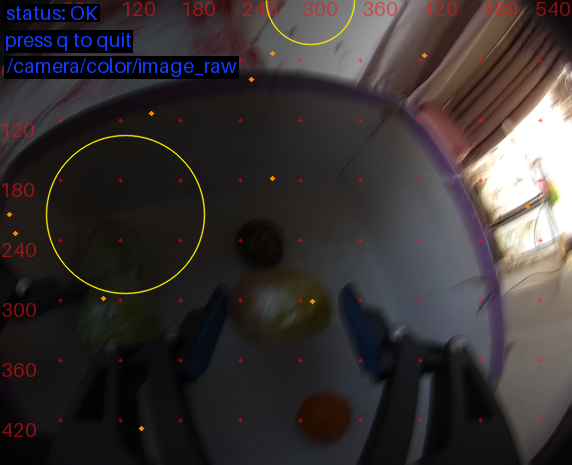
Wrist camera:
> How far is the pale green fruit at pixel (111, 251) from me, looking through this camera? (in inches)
4.8 in.
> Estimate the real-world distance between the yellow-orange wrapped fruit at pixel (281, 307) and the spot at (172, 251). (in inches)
4.3 in.
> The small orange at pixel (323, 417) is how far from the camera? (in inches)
4.7 in.
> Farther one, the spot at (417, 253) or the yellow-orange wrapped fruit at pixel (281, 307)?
The spot at (417, 253).
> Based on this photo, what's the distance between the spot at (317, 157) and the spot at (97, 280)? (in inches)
8.4 in.
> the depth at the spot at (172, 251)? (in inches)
6.6 in.
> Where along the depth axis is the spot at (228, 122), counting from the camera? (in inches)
5.0 in.
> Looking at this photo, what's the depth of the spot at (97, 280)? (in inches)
4.5 in.
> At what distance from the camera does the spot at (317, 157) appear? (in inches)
7.7 in.
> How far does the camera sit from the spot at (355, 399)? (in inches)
6.2 in.
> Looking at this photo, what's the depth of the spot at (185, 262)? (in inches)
6.6 in.
